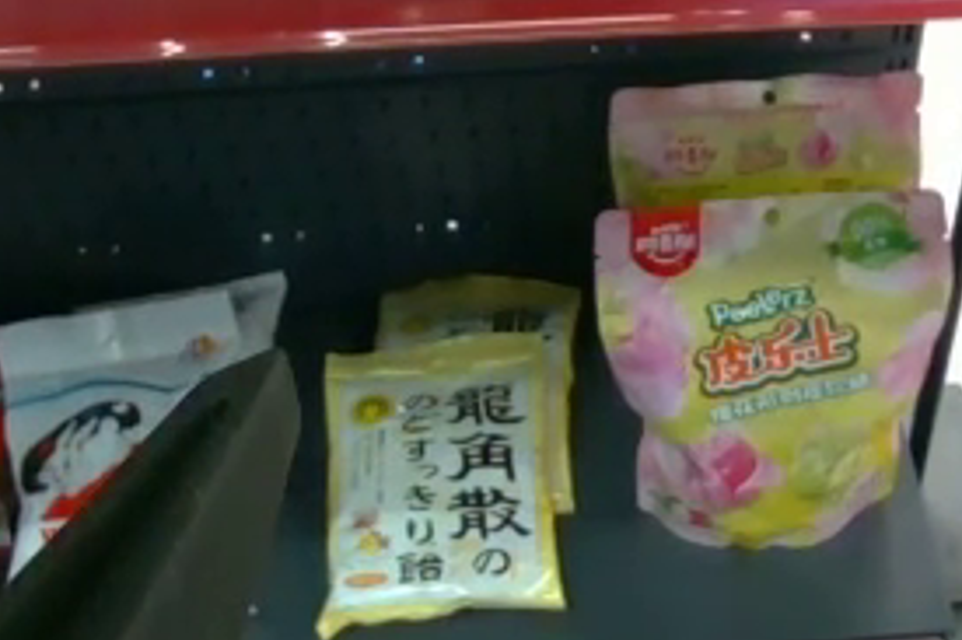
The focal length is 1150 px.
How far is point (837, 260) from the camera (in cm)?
54.4
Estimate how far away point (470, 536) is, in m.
0.624
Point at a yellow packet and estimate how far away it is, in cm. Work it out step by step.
Pixel: (442, 512)
Edges: (331, 492), (540, 477)
Size in pixels = sqrt((540 - 331)^2 + (492 - 477)^2) = 210 px
Actual size: about 11.7 cm
Distance = focal length * actual size / size in pixels = 1150 * 11.7 / 210 = 64.1 cm
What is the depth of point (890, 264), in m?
0.544
